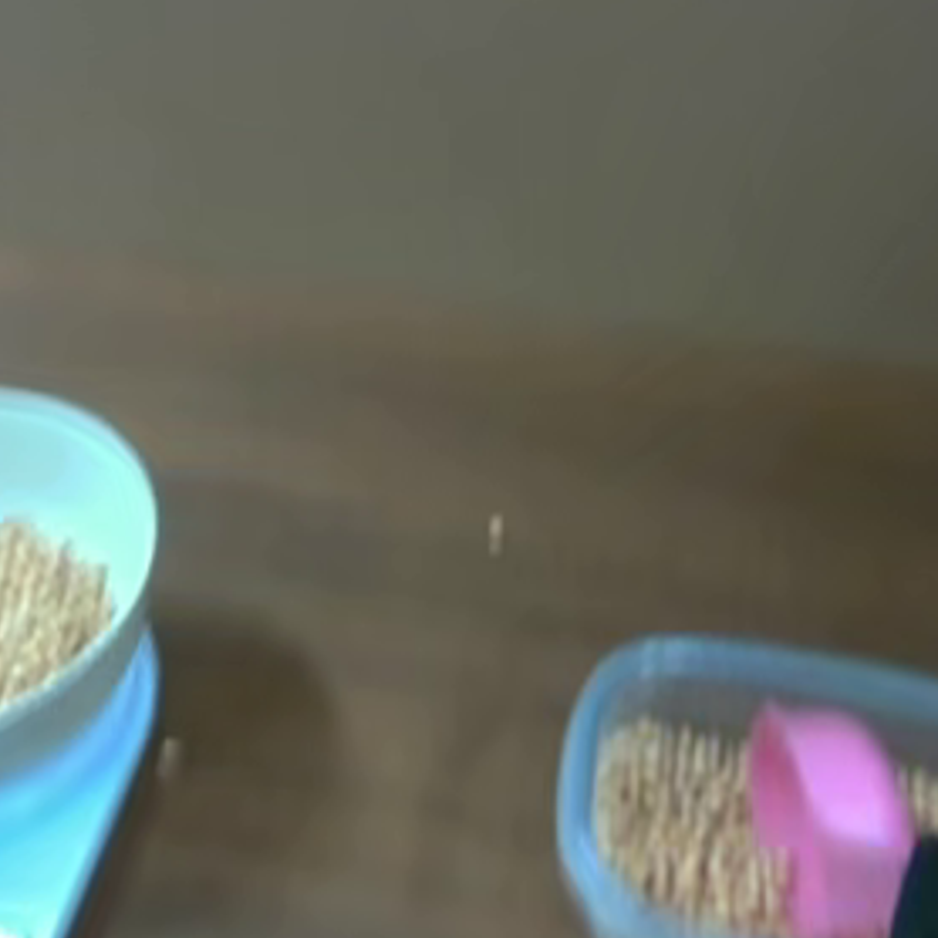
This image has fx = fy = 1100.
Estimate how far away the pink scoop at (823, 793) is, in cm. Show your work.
Real size ≈ 6.9 cm
Endpoints: (796, 711), (869, 932)
Apparent size = √((869 − 796)² + (932 − 711)²) = 233 px
Distance = focal length × real size ÷ apparent size = 1100 × 6.9 ÷ 233 = 32.6 cm
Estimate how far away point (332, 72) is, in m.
0.58
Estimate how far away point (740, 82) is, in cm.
54.0
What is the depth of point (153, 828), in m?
0.42
